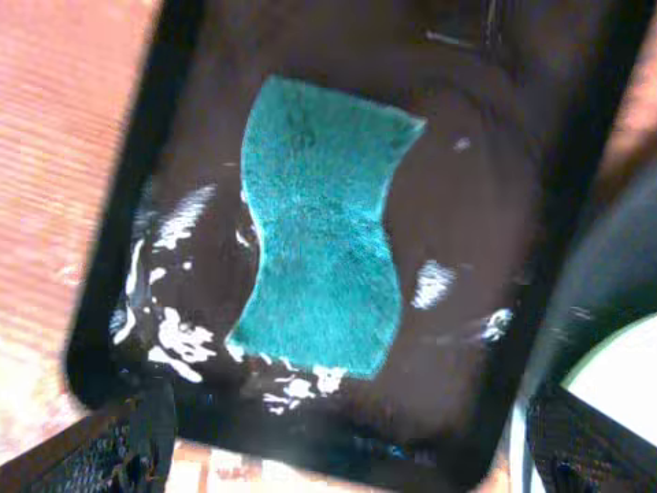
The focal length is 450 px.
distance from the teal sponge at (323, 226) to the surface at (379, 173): 4cm
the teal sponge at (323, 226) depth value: 21cm
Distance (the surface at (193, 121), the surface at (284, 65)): 5cm
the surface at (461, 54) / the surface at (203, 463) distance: 24cm
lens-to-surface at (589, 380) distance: 22cm
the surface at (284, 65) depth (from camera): 21cm
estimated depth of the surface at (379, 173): 21cm
